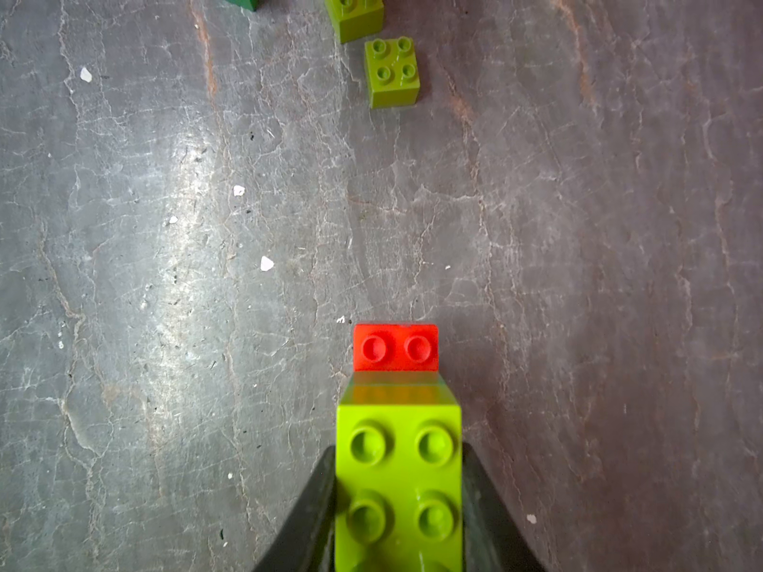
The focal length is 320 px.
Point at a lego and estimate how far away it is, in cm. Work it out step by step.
Position in the image: (392, 70)
Edges: (367, 75), (417, 69)
Span in the image = sqrt((417 - 367)^2 + (75 - 69)^2) = 50 px
Physical span: about 3.2 cm
Depth = focal length * physical span / span in the image = 320 * 3.2 / 50 = 20.5 cm
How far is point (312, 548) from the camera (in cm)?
6.2
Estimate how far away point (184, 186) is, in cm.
20.7
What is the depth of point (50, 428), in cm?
19.2
